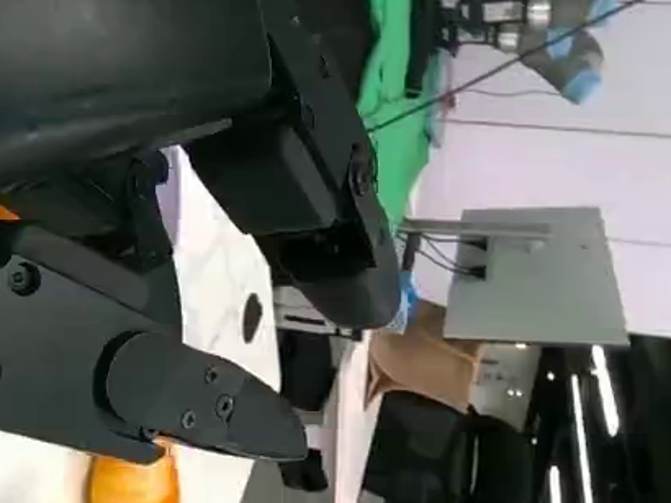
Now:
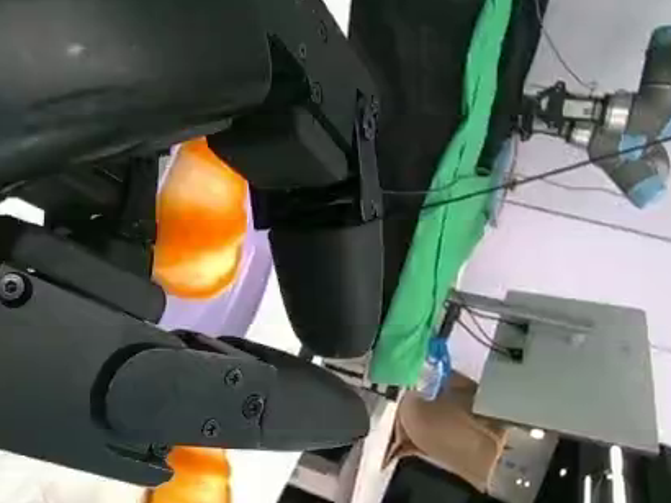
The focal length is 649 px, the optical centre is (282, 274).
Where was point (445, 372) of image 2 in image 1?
[411, 303]
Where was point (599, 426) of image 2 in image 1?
[569, 328]
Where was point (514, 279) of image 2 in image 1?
[466, 198]
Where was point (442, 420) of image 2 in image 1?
[416, 350]
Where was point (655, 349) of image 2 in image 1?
[614, 243]
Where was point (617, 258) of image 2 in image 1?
[566, 158]
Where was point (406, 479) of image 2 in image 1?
[393, 413]
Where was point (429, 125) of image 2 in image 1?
[342, 50]
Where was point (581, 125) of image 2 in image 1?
[506, 28]
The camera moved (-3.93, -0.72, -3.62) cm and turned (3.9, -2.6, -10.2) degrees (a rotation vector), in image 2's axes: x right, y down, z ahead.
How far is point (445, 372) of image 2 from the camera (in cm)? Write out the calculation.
Same point in image 1: (411, 303)
Lens distortion: small
With the camera's turn undone = (411, 303) rotated by (-3.9, 2.6, 10.2) degrees = (431, 373)
Parallax in x = 431 - 445 = -14 px
Pixels from centre = 431 - 282 = 149 px
Depth = (focal length × move right - pixels from centre × move ahead) / parallax = (649 × (-3.93) - 149 × (-3.62)) / (-14) = (-2550.57 - (-539.38)) / (-14) = -2011.19 / (-14) = 143.7 cm
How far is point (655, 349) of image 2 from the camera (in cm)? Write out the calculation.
Same point in image 1: (614, 243)
Lens distortion: small
With the camera's turn undone = (614, 243) rotated by (-3.9, 2.6, 10.2) degrees = (649, 350)
Parallax in x = 649 - 655 = -6 px, too small to triangulate
Depth ≈ 222.3 cm
